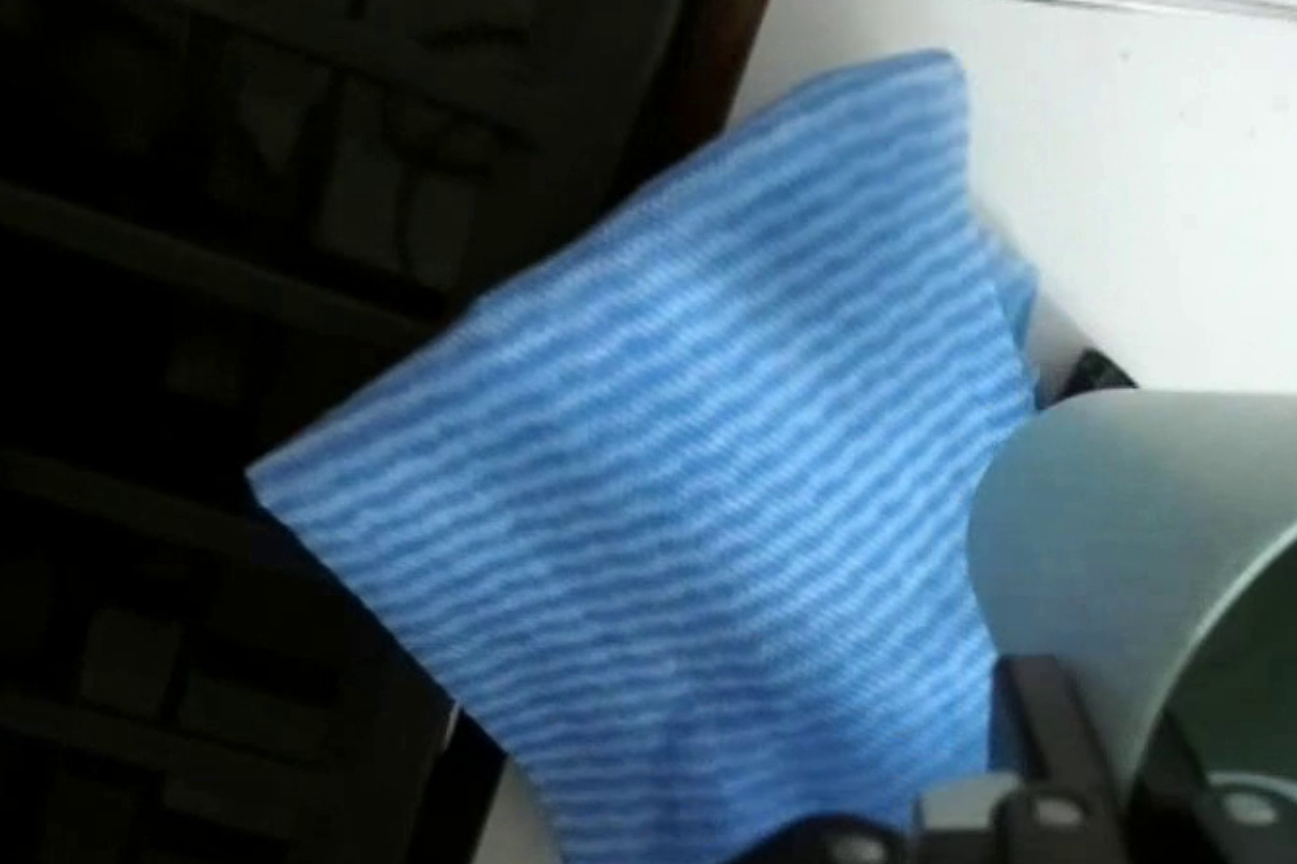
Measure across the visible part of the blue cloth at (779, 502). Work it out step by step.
Real size ~ 14.7 cm
Edge pixels: (471, 713), (1019, 339)
Size in the image = sqrt((1019 - 471)**2 + (713 - 339)**2) = 663 px
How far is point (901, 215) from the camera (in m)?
0.287
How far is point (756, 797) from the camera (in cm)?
31.3
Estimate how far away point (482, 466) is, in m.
0.266
